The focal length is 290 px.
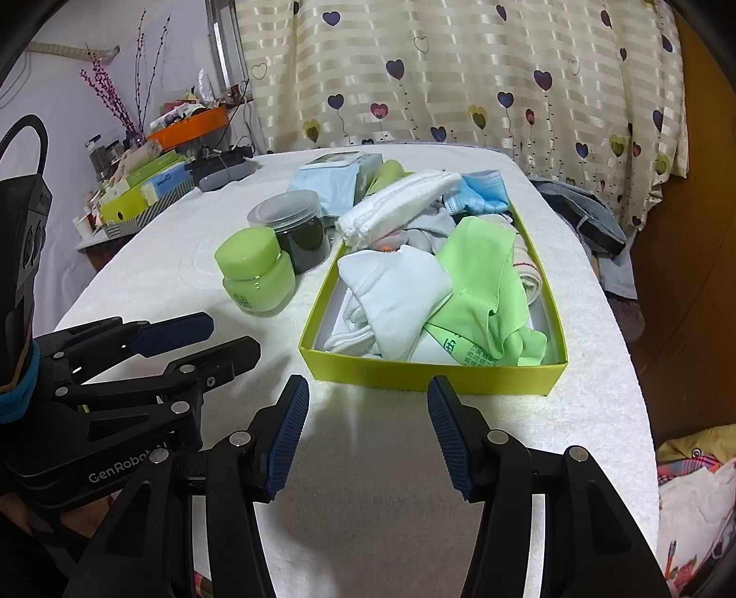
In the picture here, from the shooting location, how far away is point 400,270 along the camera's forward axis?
0.155m

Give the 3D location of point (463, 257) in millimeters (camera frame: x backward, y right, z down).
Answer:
(-176, 61, -27)

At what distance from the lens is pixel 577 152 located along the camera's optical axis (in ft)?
1.974

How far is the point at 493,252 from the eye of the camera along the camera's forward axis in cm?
15.8

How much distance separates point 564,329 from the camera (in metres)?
0.177

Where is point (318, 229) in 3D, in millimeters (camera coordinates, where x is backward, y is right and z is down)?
(-252, -45, -62)

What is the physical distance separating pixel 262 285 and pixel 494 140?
2.560ft

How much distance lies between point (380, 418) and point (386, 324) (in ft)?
0.179

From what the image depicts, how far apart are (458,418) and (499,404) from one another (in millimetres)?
81

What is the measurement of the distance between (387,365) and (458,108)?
0.782m

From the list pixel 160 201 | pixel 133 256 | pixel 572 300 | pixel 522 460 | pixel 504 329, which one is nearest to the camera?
pixel 522 460

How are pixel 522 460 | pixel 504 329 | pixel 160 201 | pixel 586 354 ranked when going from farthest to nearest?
pixel 160 201, pixel 586 354, pixel 504 329, pixel 522 460

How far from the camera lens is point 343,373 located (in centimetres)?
16.2

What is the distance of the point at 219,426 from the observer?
0.511 ft

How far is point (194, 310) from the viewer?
0.808ft

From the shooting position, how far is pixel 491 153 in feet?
1.665

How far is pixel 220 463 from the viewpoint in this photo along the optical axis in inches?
2.36

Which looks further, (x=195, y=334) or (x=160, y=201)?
(x=160, y=201)

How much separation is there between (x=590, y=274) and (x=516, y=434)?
0.188 m

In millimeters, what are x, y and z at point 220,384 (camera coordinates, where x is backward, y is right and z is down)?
(-117, -69, 39)

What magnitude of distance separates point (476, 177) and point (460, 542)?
25.9 cm

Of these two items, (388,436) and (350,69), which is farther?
(350,69)

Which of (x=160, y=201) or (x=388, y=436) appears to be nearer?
(x=388, y=436)
